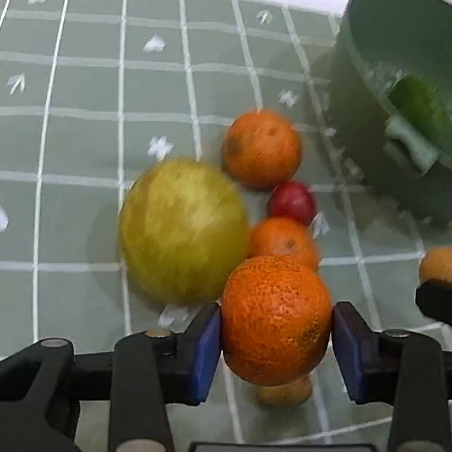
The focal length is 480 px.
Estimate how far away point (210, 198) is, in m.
0.21
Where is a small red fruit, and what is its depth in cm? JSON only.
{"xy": [292, 202], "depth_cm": 27.2}
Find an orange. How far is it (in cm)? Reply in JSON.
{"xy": [274, 305], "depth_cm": 13.7}
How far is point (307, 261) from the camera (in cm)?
24.0
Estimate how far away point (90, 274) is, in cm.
23.0
